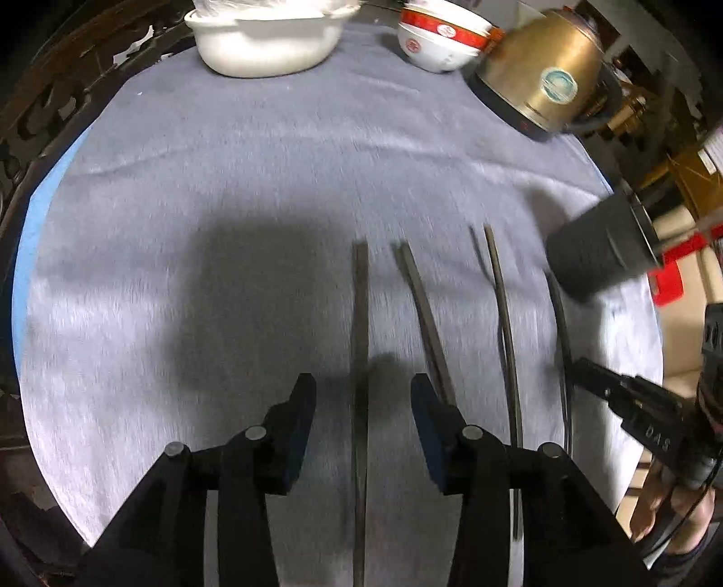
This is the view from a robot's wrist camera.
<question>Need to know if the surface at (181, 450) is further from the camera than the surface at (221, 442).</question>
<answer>no</answer>
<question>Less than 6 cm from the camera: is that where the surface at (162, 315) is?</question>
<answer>no</answer>
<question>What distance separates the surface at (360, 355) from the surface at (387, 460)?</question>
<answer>~6.2 cm</answer>
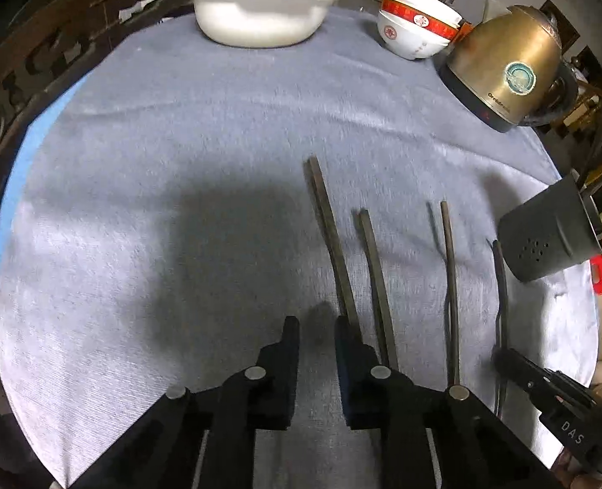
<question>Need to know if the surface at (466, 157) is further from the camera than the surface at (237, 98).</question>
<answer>yes</answer>
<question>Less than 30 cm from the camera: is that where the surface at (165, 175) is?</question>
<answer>yes</answer>
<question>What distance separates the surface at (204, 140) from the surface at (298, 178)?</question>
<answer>~7.4 cm</answer>
